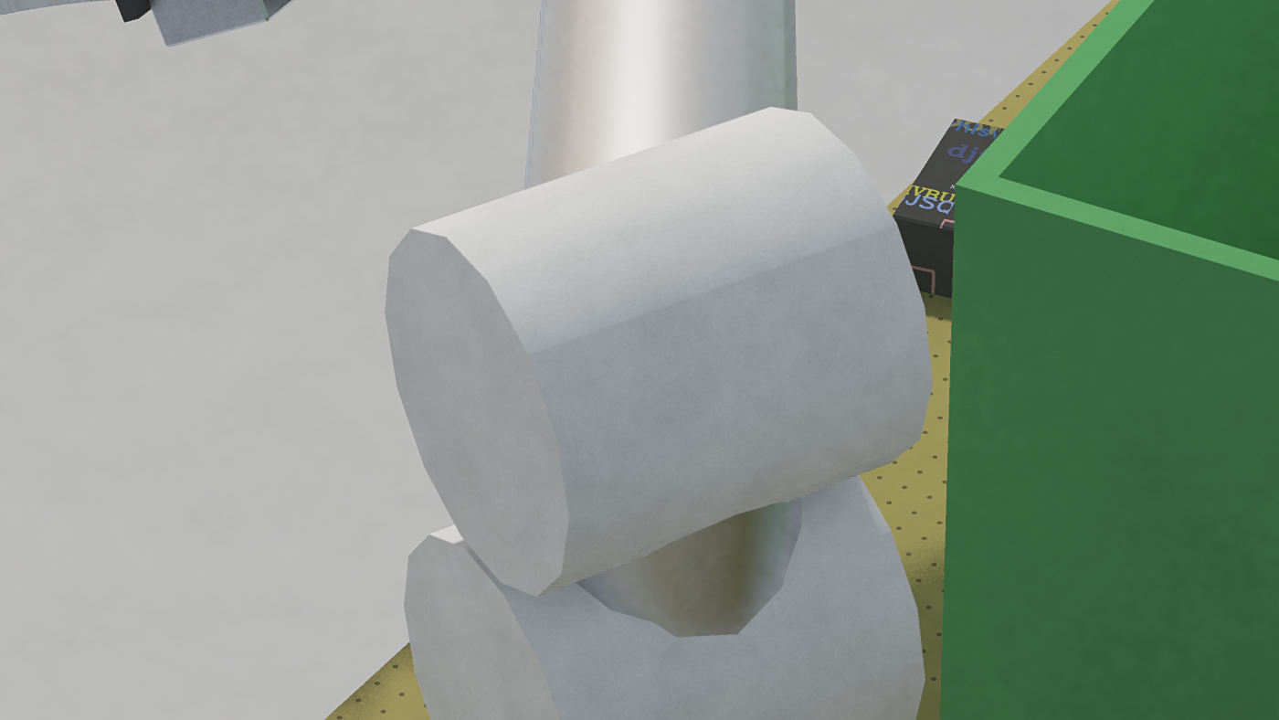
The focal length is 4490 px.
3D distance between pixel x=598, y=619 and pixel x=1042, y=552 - 0.7 feet
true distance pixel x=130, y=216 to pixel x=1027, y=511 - 5.7 feet
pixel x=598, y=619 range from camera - 3.4 feet
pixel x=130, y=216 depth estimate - 9.5 feet
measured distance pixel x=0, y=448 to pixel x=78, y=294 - 0.5 feet
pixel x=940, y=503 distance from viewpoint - 4.6 feet
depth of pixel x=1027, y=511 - 4.0 feet
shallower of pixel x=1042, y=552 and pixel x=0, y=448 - pixel x=1042, y=552
